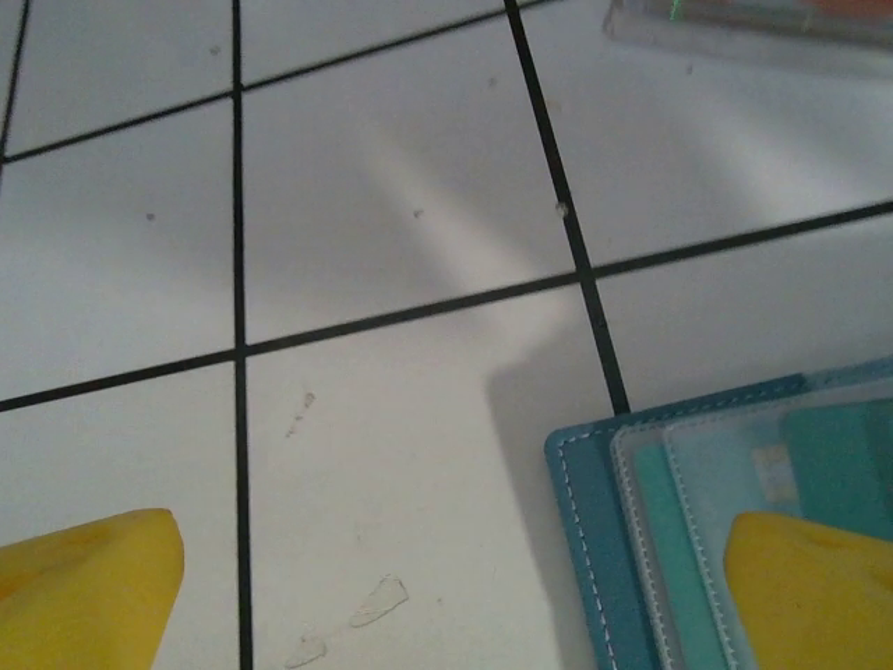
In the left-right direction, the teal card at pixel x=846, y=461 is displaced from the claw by 8.2 cm right.
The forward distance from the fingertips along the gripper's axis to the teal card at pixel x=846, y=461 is 2.2 cm.
